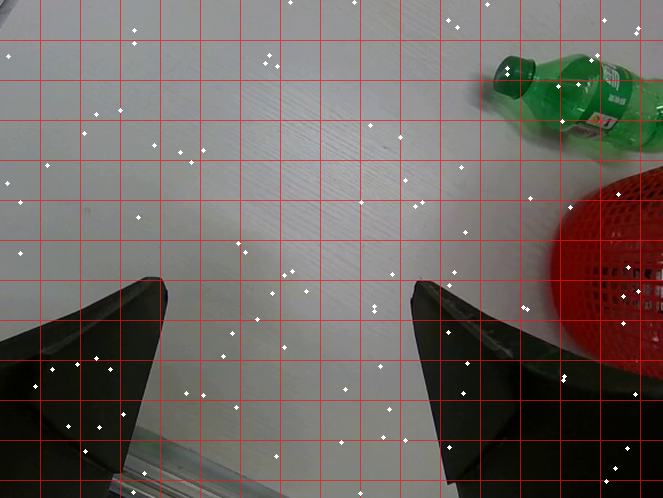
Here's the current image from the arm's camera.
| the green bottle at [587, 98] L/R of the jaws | right |
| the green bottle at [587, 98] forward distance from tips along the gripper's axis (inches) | 8.8 |
